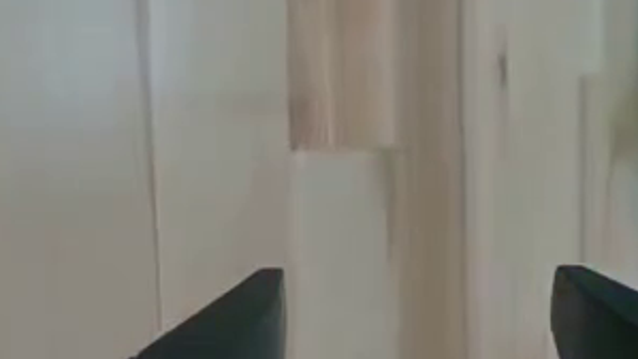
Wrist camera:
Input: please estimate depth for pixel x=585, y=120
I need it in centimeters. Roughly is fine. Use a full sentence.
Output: Seen from the camera, pixel x=585, y=120 lies at a depth of 31 centimeters.
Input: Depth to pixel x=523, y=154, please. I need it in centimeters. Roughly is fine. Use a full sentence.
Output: From the lens, pixel x=523, y=154 is about 28 centimeters away.
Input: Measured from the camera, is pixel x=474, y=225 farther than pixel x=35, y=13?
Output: Yep.
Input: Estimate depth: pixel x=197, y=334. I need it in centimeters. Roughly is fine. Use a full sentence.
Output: The depth of pixel x=197, y=334 is 8 centimeters.
